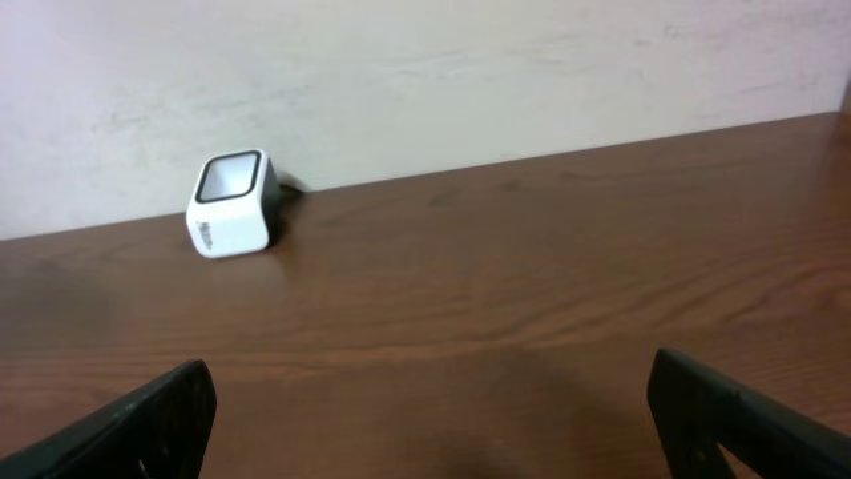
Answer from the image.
TCP lateral offset to the white cube-shaped scanner (cm)	left 20.7
tool tip to the white cube-shaped scanner along axis (cm)	36.9
